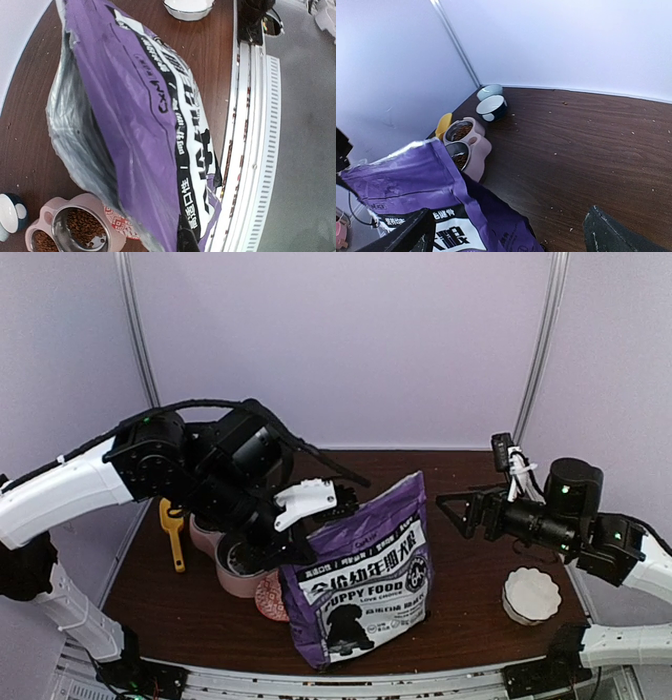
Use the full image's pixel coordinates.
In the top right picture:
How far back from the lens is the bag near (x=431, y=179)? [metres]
Close to 0.129 metres.
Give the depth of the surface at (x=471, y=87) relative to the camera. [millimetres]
Its depth is about 1000 millimetres.
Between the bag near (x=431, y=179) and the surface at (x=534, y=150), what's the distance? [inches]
I'd say 15.4 inches.
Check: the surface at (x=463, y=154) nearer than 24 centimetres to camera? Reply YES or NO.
NO.
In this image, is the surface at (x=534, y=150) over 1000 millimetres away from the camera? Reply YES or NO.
NO.
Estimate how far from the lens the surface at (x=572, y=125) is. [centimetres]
51.0 centimetres or so.
